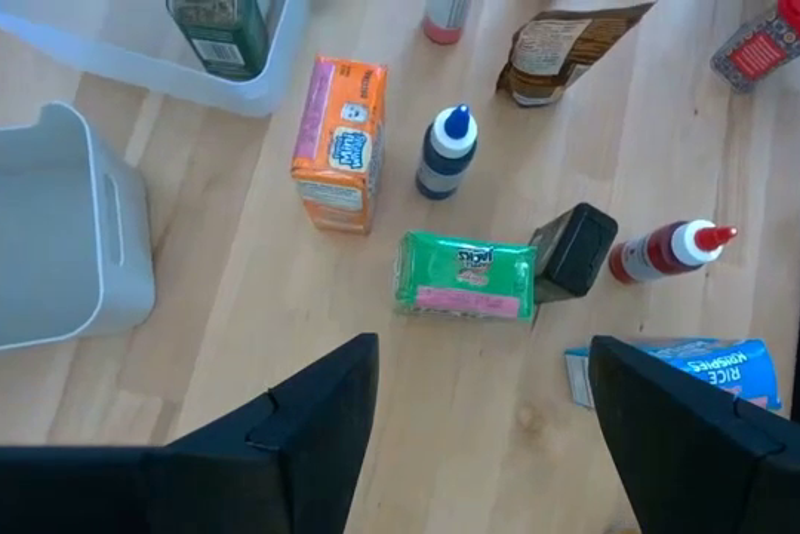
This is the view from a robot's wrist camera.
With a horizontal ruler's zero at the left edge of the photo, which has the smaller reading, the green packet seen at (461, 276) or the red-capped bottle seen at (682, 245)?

The green packet

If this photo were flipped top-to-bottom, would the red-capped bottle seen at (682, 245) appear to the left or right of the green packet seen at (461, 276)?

Right

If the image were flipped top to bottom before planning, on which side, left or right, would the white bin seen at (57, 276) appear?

Left

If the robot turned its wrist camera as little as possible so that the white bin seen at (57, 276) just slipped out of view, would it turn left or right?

Right

